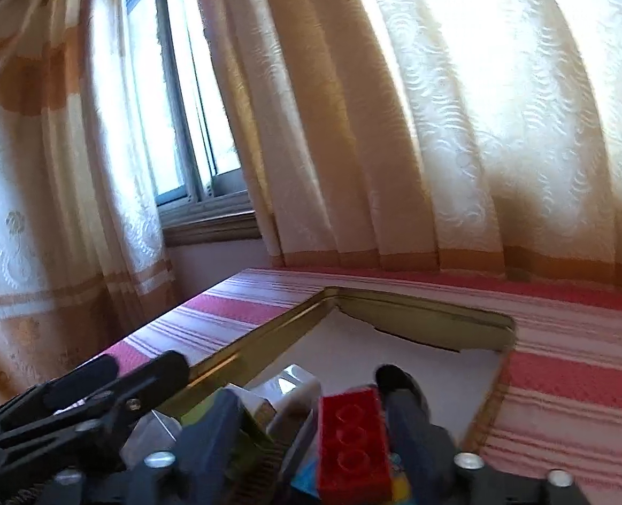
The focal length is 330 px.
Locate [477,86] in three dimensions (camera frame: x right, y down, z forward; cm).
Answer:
(20.7, -22.2, 34.4)

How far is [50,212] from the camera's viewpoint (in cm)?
84.3

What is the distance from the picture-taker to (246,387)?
26.3 cm

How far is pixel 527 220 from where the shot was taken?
13.91 inches

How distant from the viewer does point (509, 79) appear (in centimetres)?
30.3

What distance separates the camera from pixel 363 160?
43.6 centimetres

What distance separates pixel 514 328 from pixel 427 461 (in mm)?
175

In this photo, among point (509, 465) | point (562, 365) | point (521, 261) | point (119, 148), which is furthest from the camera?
point (119, 148)

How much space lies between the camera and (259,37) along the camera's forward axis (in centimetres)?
43.4

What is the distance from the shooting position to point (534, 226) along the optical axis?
346mm

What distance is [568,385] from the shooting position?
0.599 feet

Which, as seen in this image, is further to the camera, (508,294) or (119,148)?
(119,148)

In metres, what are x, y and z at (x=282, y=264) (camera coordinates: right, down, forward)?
(-0.054, 0.023, 0.625)

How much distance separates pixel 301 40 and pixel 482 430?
500mm

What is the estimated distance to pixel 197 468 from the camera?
0.062m

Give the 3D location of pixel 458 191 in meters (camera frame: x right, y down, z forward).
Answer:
(0.180, -0.081, 0.375)

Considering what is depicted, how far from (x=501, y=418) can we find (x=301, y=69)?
1.572 feet

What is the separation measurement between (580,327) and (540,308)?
2.31 inches

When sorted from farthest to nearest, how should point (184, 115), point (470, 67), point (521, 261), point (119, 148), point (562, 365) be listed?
point (184, 115), point (119, 148), point (521, 261), point (470, 67), point (562, 365)

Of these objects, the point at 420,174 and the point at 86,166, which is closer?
the point at 420,174

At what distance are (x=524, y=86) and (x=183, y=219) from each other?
2.759 ft

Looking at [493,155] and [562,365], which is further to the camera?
[493,155]

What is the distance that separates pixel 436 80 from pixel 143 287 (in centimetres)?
83.5
